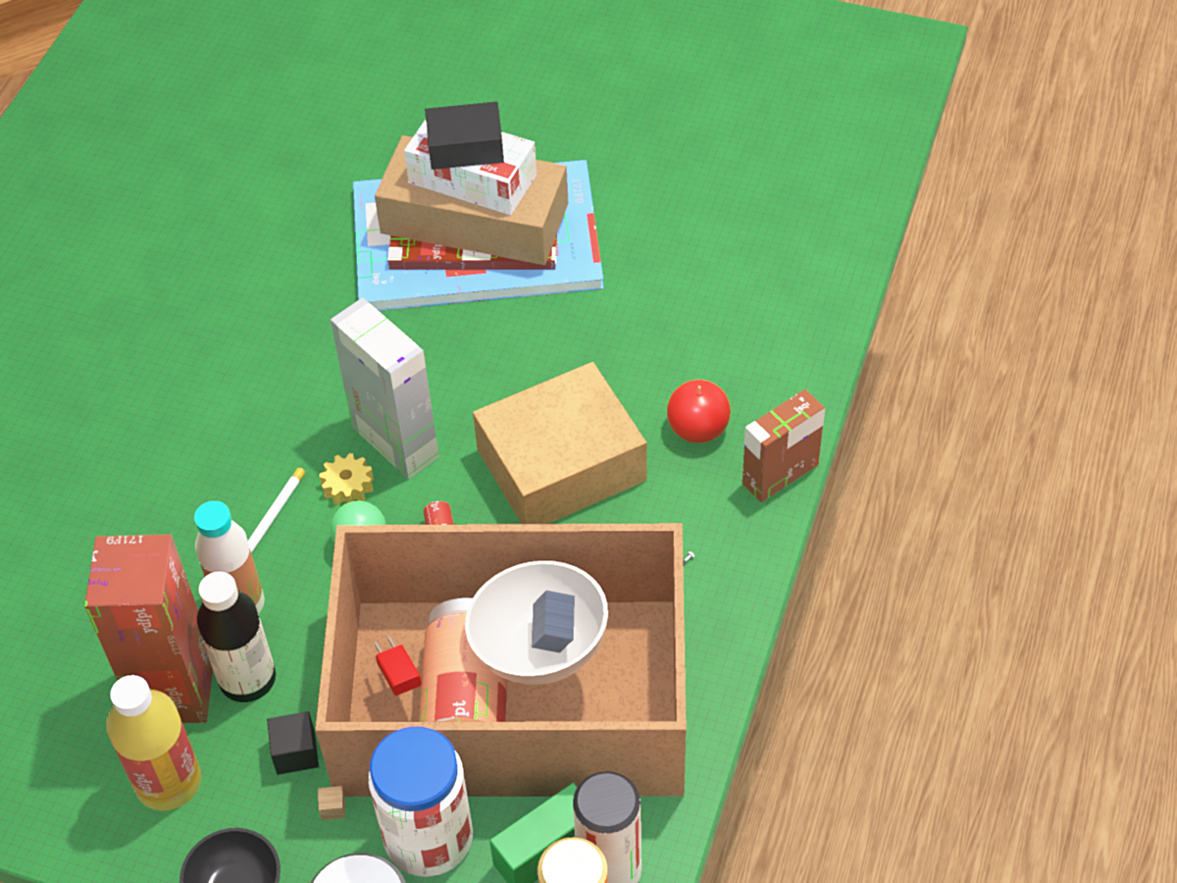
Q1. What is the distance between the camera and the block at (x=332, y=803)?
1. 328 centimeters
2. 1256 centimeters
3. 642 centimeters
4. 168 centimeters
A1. 4.

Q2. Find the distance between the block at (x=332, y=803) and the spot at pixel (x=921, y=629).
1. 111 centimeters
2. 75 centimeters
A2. 1.

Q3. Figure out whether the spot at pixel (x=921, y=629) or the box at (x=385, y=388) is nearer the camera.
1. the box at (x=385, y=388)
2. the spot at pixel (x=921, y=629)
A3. 1.

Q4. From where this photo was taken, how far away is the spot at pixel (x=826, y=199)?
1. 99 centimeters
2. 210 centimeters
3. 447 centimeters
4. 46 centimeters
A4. 2.

